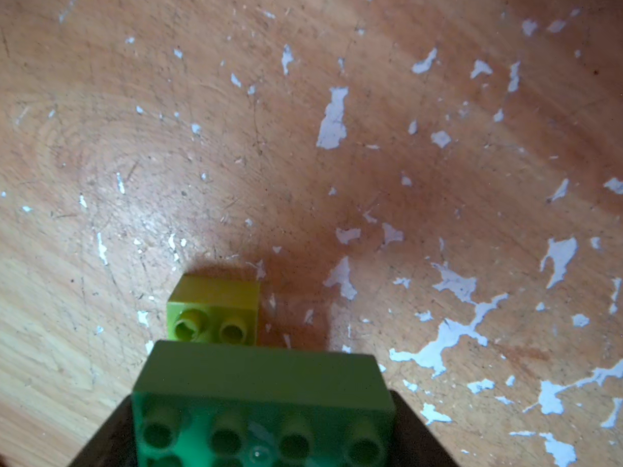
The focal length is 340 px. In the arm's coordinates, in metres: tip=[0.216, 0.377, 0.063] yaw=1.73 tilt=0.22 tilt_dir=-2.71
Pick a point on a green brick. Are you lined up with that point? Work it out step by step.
Green brick: at (260, 388)
Spot straight below the gripper: (265, 412)
Error right in the image ≈ -0.002 m
Error up in the image ≈ 0.015 m
Image right, in the arm's axes = (cos(yaw), sin(yaw)) = (cos(1.73), sin(1.73)) = (-0.159, 0.987)
Image up, in the arm's axes = (-sin(yaw), cos(yaw)) = (-0.987, -0.159)
Move = error right × image right + error up × image up = -0.002 × (-0.159, 0.987) + 0.015 × (-0.987, -0.159) = (-0.014, -0.004) m
New position = tip + move = (0.216, 0.377) + (-0.014, -0.004) = (0.202, 0.373) m
Length of the move = √((-0.014)² + (-0.004)²) = 0.015 m
Lined up (within 0.02 m)? 0.015 < 0.02, so yes
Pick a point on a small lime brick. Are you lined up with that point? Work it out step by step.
Small lime brick: at (213, 309)
Spot straight below the gripper: (265, 412)
Error right in the image ≈ -0.020 m
Error up in the image ≈ 0.014 m
Image right, in the arm's axes = (cos(yaw), sin(yaw)) = (cos(1.73), sin(1.73)) = (-0.159, 0.987)
Image up, in the arm's axes = (-sin(yaw), cos(yaw)) = (-0.987, -0.159)
Move = error right × image right + error up × image up = -0.020 × (-0.159, 0.987) + 0.014 × (-0.987, -0.159) = (-0.011, -0.022) m
New position = tip + move = (0.216, 0.377) + (-0.011, -0.022) = (0.205, 0.355) m
Length of the move = √((-0.011)² + (-0.022)²) = 0.025 m
Lined up (within 0.02 m)? 0.025 ≥ 0.02, so no
